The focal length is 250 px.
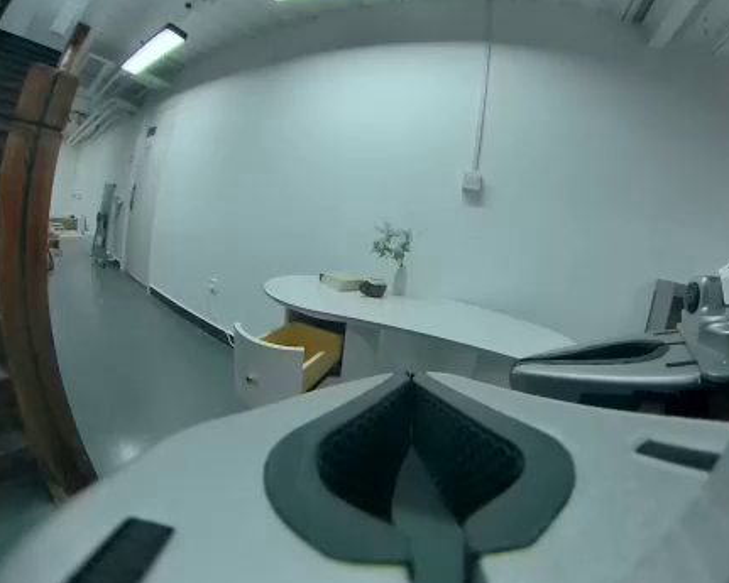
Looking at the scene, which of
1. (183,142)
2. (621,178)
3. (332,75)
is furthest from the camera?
(183,142)

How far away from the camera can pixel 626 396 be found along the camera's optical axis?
7.0 centimetres

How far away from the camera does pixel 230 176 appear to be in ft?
5.565

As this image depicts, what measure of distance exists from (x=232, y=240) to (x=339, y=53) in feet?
4.830

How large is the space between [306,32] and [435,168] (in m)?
1.525

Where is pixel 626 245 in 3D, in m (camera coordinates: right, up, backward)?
(1.212, 0.171, -0.808)

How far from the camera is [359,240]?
1342 millimetres

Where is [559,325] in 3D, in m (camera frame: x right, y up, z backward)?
(0.902, -0.190, -1.003)

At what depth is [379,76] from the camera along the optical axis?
45.76 inches

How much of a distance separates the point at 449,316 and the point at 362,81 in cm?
140.0

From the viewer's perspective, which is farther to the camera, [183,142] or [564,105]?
[183,142]

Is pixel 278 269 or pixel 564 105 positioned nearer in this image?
pixel 564 105

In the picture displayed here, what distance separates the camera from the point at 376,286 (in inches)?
39.98

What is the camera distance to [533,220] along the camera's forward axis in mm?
980

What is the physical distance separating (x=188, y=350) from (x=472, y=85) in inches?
95.65

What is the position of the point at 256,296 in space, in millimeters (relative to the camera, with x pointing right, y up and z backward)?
(-726, -45, -1700)

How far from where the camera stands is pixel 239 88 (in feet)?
5.300

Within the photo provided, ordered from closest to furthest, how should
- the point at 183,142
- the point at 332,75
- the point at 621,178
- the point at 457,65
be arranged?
the point at 621,178 → the point at 457,65 → the point at 332,75 → the point at 183,142

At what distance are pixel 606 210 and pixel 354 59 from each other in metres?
1.676

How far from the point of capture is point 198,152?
185.6 centimetres

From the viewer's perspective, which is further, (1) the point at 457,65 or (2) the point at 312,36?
(2) the point at 312,36

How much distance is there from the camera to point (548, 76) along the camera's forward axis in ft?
2.631
